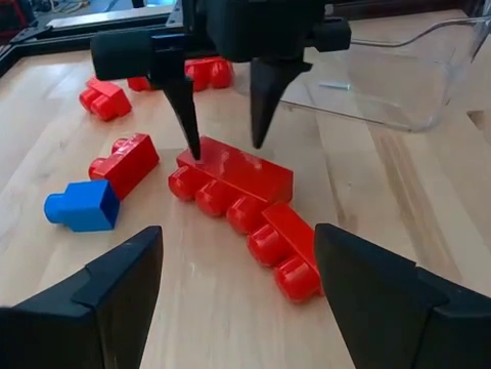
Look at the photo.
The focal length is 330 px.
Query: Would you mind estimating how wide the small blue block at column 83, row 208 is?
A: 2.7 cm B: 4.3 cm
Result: B
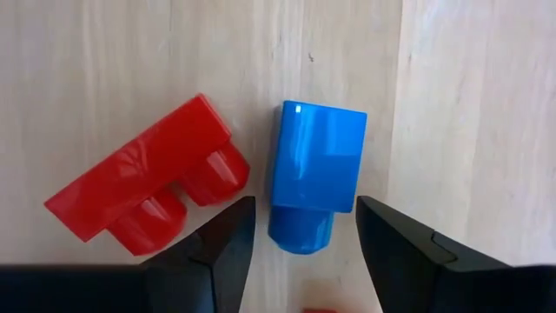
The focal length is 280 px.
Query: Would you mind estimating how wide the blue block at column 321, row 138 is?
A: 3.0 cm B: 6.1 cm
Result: A
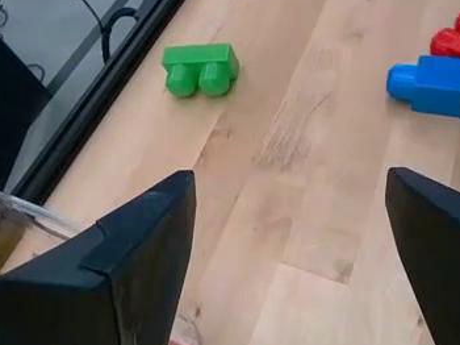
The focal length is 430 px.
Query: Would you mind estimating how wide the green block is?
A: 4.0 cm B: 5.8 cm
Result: A
